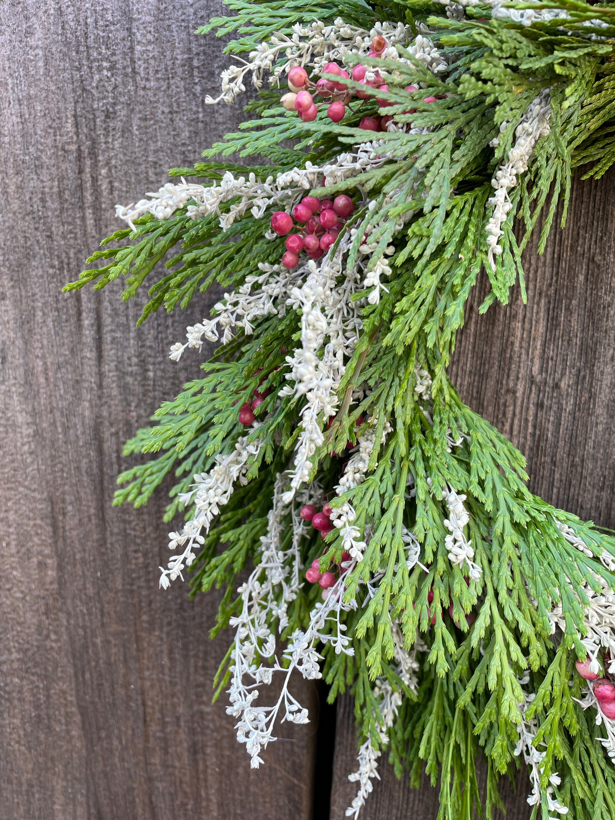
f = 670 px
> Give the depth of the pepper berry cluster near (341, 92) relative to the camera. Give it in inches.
8.9 in
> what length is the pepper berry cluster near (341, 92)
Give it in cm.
5.1 cm
